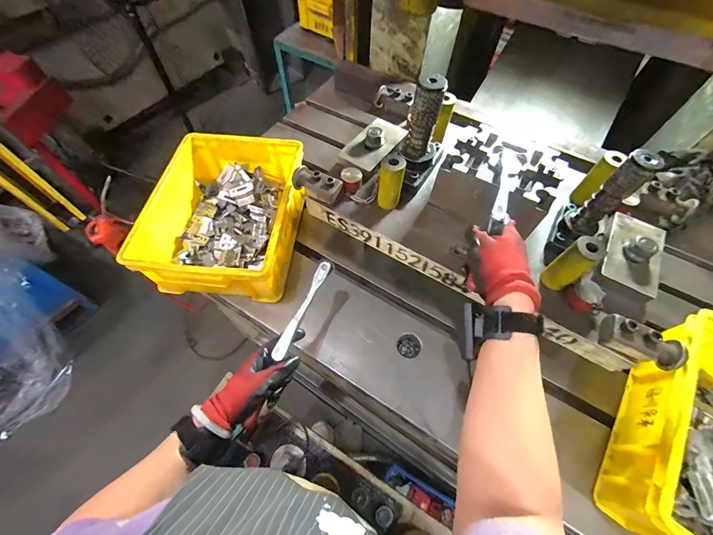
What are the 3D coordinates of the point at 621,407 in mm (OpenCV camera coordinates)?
(453, 239, 524)

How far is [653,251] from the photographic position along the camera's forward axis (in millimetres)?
482

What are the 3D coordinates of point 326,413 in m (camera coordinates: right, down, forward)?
(-0.130, 0.622, 1.306)

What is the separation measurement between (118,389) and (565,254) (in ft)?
6.476

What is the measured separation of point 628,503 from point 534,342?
351 mm

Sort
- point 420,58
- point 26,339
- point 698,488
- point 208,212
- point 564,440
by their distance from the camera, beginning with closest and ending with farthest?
1. point 698,488
2. point 564,440
3. point 208,212
4. point 420,58
5. point 26,339

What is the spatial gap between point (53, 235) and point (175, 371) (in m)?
0.927

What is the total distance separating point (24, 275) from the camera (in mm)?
1240

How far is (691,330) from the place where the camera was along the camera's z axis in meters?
0.479

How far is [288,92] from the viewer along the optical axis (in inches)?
61.28

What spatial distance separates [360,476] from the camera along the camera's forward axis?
575 mm

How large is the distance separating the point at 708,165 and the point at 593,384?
0.552 metres

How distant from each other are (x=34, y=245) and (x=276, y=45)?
1413 mm

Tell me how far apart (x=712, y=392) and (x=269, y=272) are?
783 mm

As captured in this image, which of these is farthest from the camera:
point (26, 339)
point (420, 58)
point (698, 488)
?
point (26, 339)

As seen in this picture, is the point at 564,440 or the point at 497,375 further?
the point at 564,440

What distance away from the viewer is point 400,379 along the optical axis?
1.890ft

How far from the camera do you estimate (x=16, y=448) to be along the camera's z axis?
138.5 cm

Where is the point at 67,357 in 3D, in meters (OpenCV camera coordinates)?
(-1.412, 0.436, 1.493)

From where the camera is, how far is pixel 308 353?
57.1cm

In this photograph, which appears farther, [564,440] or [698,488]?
[564,440]

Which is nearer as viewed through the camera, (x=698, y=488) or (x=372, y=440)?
(x=698, y=488)

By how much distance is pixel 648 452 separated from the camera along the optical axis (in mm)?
432
